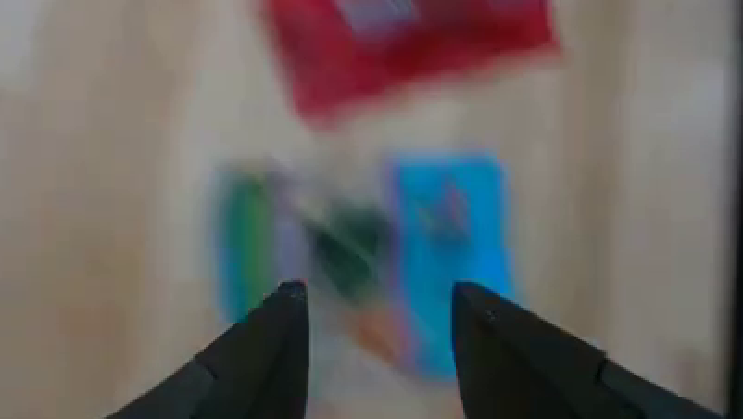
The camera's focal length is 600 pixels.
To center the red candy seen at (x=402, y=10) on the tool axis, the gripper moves 1.4 centimetres to the right and 4.7 centimetres up.
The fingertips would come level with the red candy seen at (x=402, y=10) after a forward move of 10.8 centimetres.
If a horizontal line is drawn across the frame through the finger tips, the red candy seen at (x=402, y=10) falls above it.
